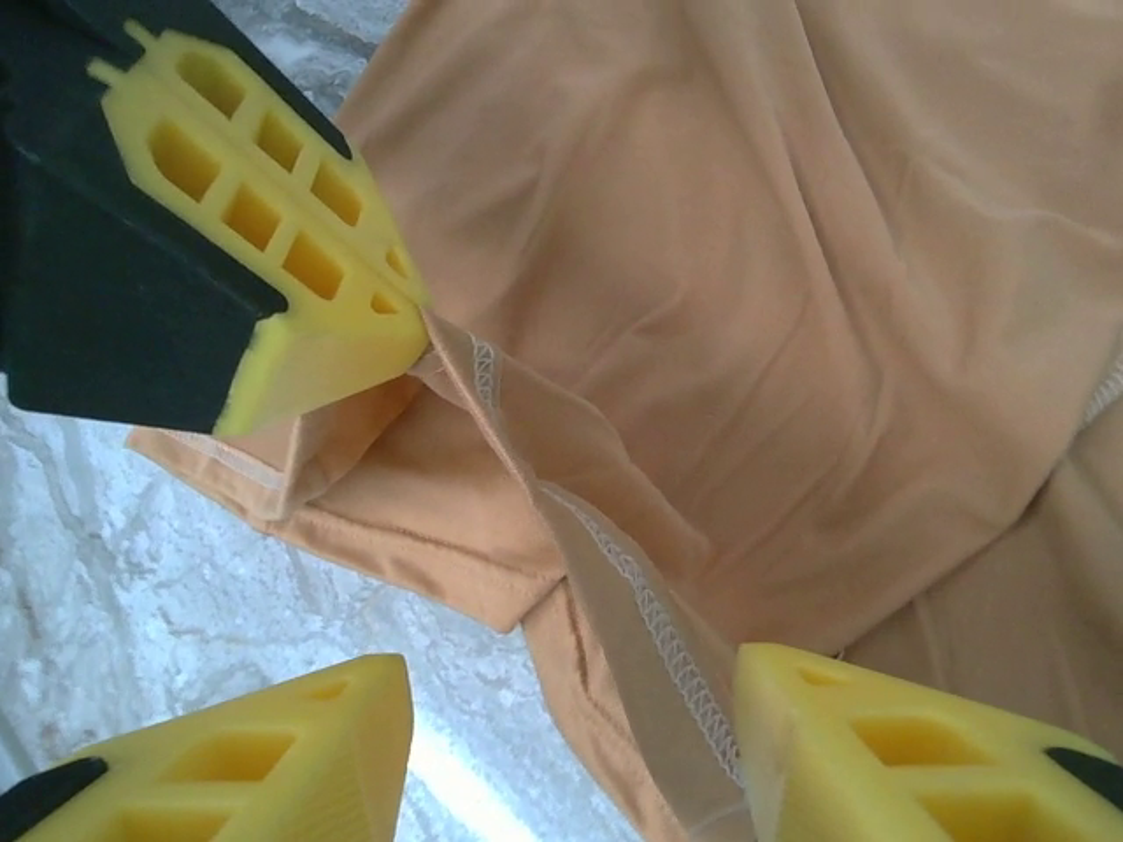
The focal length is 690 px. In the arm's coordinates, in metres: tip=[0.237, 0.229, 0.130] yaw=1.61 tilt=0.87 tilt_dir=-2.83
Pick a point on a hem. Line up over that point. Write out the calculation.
Hem: at (650, 614)
Spot straight below the gripper: (638, 685)
Error right in the picture ≈ 0.003 m
Error up in the picture ≈ 0.014 m
Picture right, in the arm's axes = (cos(yaw), sin(yaw)) = (cos(1.61), sin(1.61)) = (-0.039, 0.999)
Picture up, in the arm's axes = (-sin(yaw), cos(yaw)) = (-0.999, -0.039)
Move = error right * picture right + error up * picture up = 0.003 * (-0.039, 0.999) + 0.014 * (-0.999, -0.039) = (-0.014, 0.002) m
Goal = tip + move = (0.237, 0.229) + (-0.014, 0.002) = (0.223, 0.231) m
Length of the move = sqrt((-0.014)^2 + 0.002^2) = 0.014 m
Lined up to begin with (within 0.02 m)? 0.014 < 0.02, so yes
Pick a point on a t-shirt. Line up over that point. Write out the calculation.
T-shirt: at (790, 264)
Spot straight below the gripper: (638, 685)
Error right in the picture ≈ 0.044 m
Error up in the picture ≈ 0.130 m
Picture right, in the arm's axes = (cos(yaw), sin(yaw)) = (cos(1.61), sin(1.61)) = (-0.039, 0.999)
Picture up, in the arm's axes = (-sin(yaw), cos(yaw)) = (-0.999, -0.039)
Move = error right * picture right + error up * picture up = 0.044 * (-0.039, 0.999) + 0.130 * (-0.999, -0.039) = (-0.132, 0.039) m
Goal = tip + move = (0.237, 0.229) + (-0.132, 0.039) = (0.105, 0.268) m
Length of the move = sqrt((-0.132)^2 + 0.039^2) = 0.138 m
Lined up to begin with (within 0.02 m)? 0.138 >= 0.02, so no
